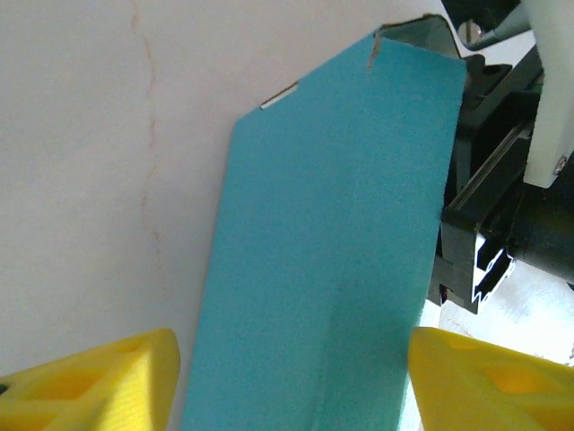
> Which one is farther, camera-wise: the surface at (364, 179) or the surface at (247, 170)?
The surface at (247, 170)
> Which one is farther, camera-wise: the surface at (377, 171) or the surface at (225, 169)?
The surface at (225, 169)
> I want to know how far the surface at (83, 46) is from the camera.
Roughly 7.4 inches
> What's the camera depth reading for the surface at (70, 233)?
Roughly 7.4 inches
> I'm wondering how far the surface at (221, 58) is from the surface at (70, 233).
Roughly 5.2 inches
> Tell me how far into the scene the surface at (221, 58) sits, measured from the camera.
Roughly 8.4 inches
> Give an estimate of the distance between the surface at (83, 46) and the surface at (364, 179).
Roughly 7.0 inches
